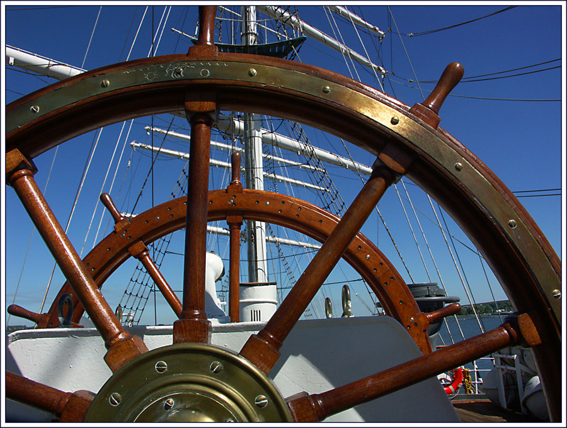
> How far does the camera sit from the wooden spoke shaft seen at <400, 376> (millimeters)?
966 mm
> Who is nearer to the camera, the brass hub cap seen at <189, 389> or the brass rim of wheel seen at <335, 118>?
the brass hub cap
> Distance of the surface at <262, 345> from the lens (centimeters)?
96.1 cm
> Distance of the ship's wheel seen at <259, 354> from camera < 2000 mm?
yes
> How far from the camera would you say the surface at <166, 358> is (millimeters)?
911 mm
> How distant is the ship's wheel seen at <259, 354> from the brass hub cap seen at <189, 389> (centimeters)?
13.9 cm
